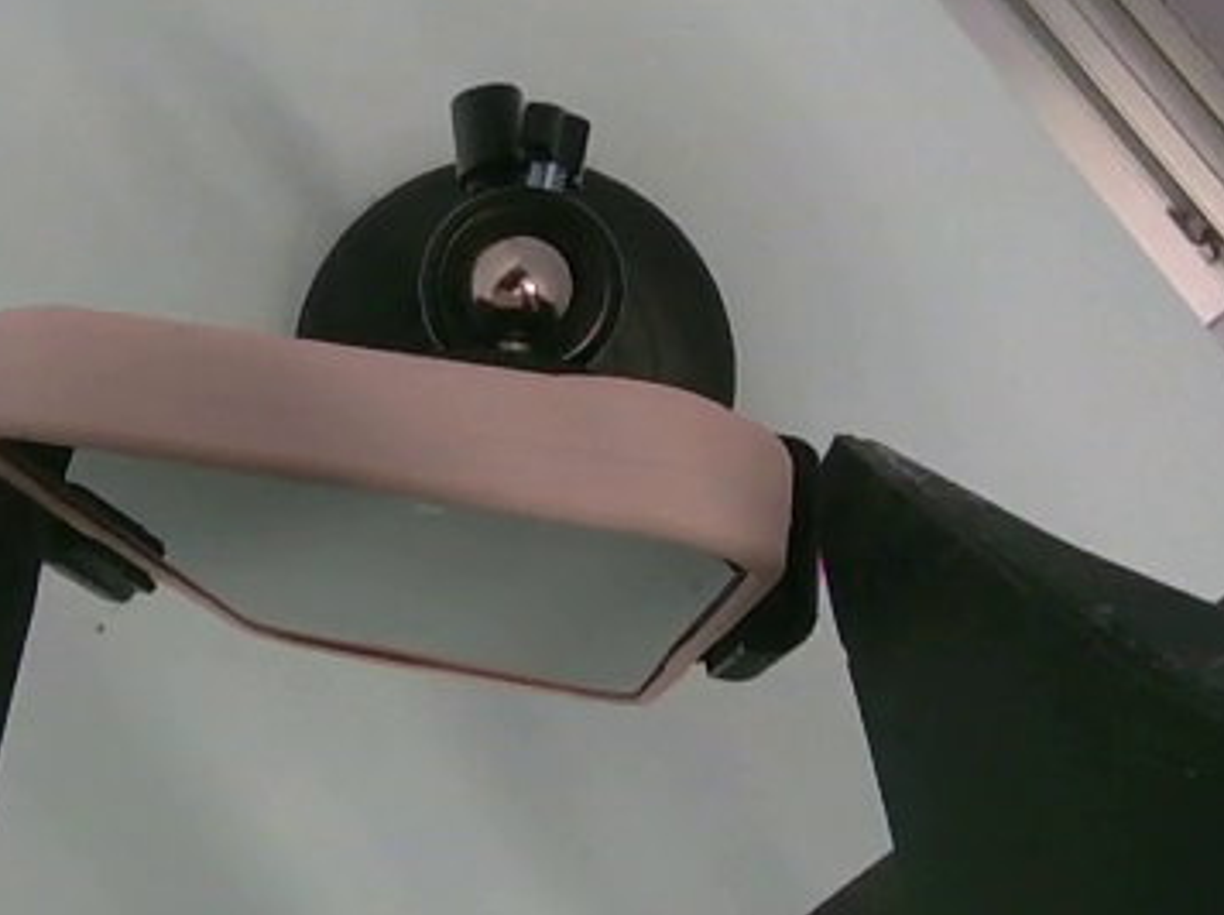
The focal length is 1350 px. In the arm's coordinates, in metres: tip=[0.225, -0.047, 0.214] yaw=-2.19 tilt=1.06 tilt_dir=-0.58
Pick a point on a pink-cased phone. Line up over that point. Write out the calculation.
Pink-cased phone: pixel (354, 450)
Where the gripper would land: (426, 473)
Gap right in the picture ≈ -0.004 m
Gap up in the picture ≈ 0.000 m
Picture right, in the arm's axes = (cos(yaw), sin(yaw)) = (cos(-2.19), sin(-2.19)) = (-0.580, -0.814)
Picture up, in the arm's axes = (-sin(yaw), cos(yaw)) = (0.814, -0.580)
Move = gap right × picture right + gap up × picture up = -0.004 × (-0.580, -0.814) + 0.000 × (0.814, -0.580) = (0.002, 0.003) m
Target = tip + move = (0.225, -0.047) + (0.002, 0.003) = (0.227, -0.044) m
Length of the move = √(0.002² + 0.003²) = 0.004 m
Lined up before the move (within 0.02 m)? 0.004 < 0.02, so yes
